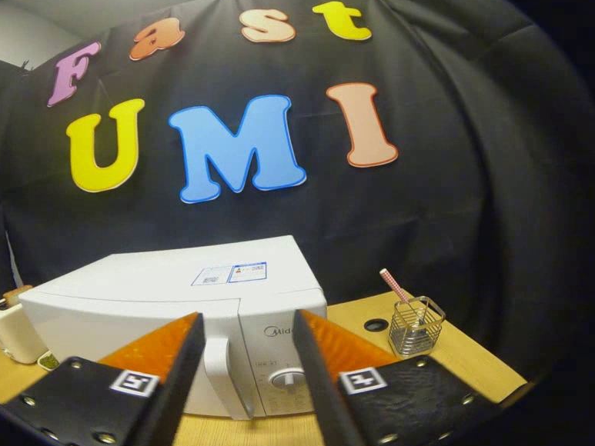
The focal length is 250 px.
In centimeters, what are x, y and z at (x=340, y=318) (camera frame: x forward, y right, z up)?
(55.1, 10.9, -25.6)

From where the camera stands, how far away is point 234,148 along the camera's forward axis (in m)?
0.599

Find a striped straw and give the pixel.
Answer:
(396, 288)

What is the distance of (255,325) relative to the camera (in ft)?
0.613

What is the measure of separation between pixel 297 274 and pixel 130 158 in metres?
0.637

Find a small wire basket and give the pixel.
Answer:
(417, 326)

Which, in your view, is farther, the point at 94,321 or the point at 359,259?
the point at 359,259

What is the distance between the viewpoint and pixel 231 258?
0.336m

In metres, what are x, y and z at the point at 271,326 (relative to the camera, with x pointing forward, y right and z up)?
(0.187, -0.018, -0.096)

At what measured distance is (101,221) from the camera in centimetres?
58.9

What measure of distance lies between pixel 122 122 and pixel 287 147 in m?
0.513

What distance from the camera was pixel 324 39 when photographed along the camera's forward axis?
1.908ft

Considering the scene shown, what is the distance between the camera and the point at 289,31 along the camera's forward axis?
0.568 metres

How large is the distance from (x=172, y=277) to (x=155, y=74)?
2.381ft

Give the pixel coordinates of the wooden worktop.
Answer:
(467, 359)

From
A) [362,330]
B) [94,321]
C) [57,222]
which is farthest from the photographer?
[57,222]

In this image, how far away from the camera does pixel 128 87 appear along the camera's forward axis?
1.812 ft

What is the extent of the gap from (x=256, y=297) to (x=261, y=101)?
58.6cm

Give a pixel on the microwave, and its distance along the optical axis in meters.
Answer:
(171, 297), 0.210 meters

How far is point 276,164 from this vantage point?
23.98 inches

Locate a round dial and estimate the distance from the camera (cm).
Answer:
(288,379), 19.9 cm

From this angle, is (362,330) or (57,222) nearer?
(362,330)

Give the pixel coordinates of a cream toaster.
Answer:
(9, 328)
